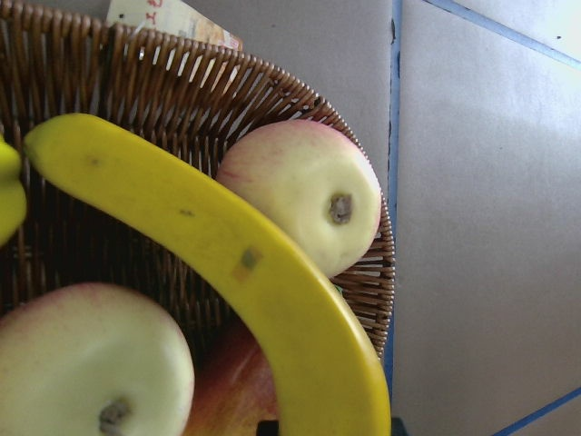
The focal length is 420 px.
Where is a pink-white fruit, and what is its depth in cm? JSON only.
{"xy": [295, 168], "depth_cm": 17.8}
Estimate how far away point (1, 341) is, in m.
0.130
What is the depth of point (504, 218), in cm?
40.7
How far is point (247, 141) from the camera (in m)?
0.196
